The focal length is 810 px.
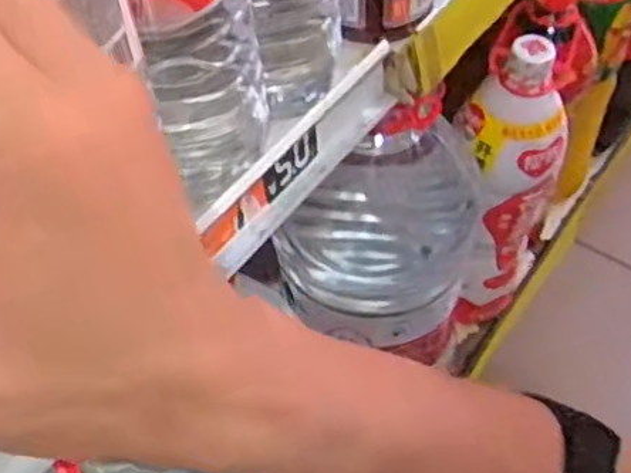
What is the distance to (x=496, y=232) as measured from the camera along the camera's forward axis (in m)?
0.68

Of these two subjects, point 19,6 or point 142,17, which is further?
point 142,17

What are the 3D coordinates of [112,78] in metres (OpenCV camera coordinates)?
(-0.046, -0.036, 0.184)

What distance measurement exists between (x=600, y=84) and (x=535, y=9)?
7.44 inches

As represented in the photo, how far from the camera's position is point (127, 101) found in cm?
18.3

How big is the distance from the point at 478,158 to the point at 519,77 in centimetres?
6.9

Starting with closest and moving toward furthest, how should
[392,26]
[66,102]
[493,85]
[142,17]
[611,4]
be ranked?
[66,102], [142,17], [392,26], [493,85], [611,4]

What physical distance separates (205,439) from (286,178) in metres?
0.23

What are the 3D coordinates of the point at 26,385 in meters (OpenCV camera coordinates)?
(-0.060, 0.031, 0.168)

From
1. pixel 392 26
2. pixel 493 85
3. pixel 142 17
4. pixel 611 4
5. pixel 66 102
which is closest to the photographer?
pixel 66 102

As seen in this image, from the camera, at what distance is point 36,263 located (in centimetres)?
16.6

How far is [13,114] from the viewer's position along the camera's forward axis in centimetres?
16.0

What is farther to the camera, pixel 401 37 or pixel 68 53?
pixel 401 37

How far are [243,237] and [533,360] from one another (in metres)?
0.96

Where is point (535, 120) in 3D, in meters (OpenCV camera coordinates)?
(0.163, -0.087, 0.600)

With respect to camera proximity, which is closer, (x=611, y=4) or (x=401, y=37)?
(x=401, y=37)

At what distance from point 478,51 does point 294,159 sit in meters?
0.34

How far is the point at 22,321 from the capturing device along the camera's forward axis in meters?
0.17

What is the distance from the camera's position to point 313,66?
0.43 m

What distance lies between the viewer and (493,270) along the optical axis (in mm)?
725

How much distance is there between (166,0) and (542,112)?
1.212 ft

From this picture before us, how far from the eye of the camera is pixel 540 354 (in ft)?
4.10

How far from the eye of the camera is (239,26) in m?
0.35
